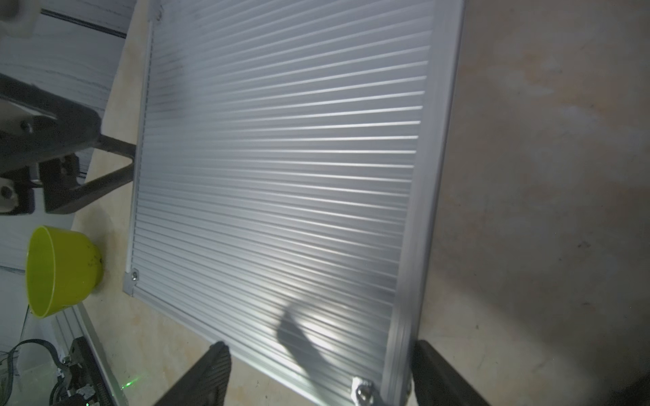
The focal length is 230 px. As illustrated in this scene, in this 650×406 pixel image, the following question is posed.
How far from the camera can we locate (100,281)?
0.34 m

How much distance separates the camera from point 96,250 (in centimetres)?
32.8

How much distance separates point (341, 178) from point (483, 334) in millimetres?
110

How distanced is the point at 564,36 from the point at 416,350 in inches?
6.01

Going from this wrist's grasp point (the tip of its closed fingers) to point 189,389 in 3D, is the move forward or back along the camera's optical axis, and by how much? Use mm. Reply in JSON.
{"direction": "back", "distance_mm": 28}

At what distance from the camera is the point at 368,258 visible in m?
0.09

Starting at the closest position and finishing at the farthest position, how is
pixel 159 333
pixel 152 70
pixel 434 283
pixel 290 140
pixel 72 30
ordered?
pixel 290 140, pixel 434 283, pixel 152 70, pixel 159 333, pixel 72 30

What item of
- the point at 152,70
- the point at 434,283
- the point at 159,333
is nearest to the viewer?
the point at 434,283

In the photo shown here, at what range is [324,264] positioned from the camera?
10.1cm

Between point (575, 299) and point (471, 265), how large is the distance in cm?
4.2

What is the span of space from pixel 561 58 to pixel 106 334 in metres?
0.54

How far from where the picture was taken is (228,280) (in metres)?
0.12

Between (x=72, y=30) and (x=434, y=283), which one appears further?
(x=72, y=30)

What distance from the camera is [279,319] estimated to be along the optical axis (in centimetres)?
11.0

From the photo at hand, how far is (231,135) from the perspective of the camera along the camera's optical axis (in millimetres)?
127

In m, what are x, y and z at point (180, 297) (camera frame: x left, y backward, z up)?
(0.089, -0.142, -0.047)

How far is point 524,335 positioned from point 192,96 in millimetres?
225

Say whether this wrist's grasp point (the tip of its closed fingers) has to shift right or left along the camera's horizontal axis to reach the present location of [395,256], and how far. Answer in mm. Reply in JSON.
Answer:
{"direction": "right", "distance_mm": 28}

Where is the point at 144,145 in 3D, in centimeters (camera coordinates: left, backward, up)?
(13.3, -16.9, 4.9)

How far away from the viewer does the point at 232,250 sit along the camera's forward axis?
0.404ft

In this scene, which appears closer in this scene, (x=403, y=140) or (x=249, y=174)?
(x=403, y=140)

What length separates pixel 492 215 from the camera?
12.1 cm

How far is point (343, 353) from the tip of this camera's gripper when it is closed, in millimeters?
10

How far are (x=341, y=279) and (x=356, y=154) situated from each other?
50 millimetres

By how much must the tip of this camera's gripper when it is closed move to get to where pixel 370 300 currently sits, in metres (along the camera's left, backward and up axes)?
(-0.020, 0.002, 0.018)

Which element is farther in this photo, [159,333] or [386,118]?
[159,333]

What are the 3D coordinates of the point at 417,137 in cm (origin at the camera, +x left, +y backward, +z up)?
(-3.6, -8.6, 2.8)
